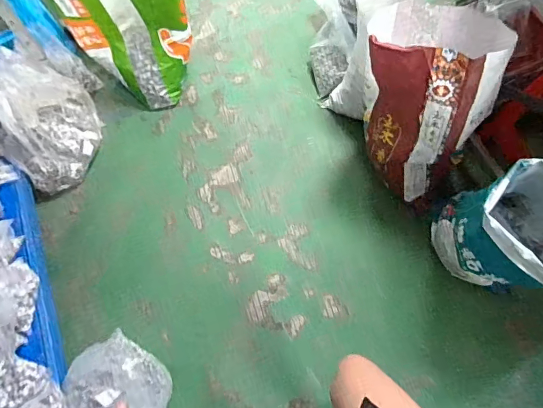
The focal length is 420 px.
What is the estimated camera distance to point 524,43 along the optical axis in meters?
1.31

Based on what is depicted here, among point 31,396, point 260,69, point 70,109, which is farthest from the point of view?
point 260,69

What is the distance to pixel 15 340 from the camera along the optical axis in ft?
3.52

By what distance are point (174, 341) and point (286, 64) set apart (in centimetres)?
103.7

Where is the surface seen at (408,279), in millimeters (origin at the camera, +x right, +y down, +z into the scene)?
(437, 238, 1287)

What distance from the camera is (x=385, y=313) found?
1.26 meters

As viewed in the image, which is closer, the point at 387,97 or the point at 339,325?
the point at 387,97

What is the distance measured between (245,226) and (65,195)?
55.4 centimetres

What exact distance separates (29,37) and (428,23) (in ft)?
3.48

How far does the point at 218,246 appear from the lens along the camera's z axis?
130.9cm

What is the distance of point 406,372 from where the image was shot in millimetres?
1224

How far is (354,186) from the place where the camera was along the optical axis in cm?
134.8

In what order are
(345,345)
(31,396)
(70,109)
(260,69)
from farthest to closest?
(260,69) → (70,109) → (345,345) → (31,396)

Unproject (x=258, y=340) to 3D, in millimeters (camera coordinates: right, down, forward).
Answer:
(-28, 384, 1210)

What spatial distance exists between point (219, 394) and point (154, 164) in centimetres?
72.7

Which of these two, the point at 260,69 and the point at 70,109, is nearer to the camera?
the point at 70,109

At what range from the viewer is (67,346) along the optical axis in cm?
119.5

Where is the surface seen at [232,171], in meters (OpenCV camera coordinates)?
(-0.117, -0.108, 1.373)

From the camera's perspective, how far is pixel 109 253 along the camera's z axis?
4.333 ft

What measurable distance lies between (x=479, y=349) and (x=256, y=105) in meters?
1.07

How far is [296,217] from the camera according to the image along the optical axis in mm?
1318

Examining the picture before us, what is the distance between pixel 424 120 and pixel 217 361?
853 millimetres

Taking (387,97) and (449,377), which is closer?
(387,97)
